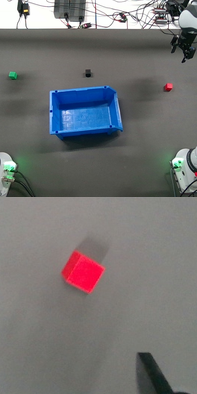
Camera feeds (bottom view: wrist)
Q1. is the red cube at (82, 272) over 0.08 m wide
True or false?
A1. false

